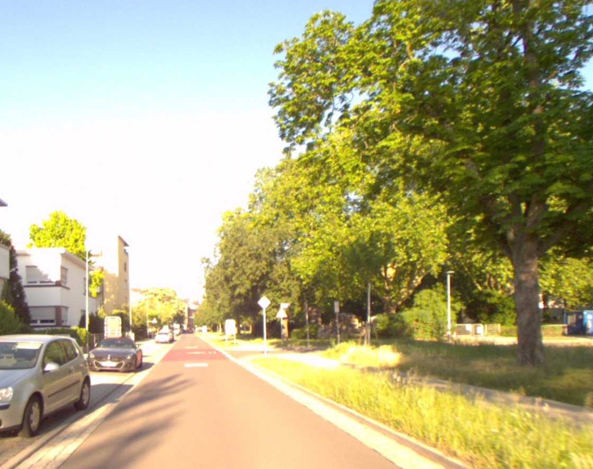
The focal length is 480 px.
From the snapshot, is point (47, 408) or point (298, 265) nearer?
point (47, 408)

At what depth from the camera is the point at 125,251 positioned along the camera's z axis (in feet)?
236

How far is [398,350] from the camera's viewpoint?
1972cm

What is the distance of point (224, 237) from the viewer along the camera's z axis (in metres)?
38.9

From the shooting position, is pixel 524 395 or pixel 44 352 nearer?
pixel 44 352

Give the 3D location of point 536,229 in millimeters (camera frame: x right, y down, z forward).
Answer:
(5482, 37, 13531)

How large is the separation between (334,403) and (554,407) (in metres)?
3.77

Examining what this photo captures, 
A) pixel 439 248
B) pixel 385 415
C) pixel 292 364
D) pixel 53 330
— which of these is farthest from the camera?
pixel 439 248

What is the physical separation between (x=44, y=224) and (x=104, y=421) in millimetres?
49316

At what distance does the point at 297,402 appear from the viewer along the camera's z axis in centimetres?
1115

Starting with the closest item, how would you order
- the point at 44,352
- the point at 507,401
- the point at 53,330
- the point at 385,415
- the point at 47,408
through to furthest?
1. the point at 47,408
2. the point at 44,352
3. the point at 385,415
4. the point at 507,401
5. the point at 53,330

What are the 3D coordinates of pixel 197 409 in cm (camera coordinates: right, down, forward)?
(-202, 352, 925)

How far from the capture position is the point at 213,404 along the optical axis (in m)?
10.2

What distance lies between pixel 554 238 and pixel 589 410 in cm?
593

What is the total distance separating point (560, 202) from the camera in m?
13.0

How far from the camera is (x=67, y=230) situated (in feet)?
165

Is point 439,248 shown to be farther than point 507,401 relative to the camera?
Yes

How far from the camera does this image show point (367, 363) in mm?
19299

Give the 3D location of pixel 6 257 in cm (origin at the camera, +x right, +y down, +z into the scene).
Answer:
(-1506, 89, 2267)

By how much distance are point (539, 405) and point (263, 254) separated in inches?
1156

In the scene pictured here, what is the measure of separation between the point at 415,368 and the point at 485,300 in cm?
3845

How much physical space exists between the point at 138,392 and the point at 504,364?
11.4 meters

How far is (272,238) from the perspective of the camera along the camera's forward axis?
37656 mm
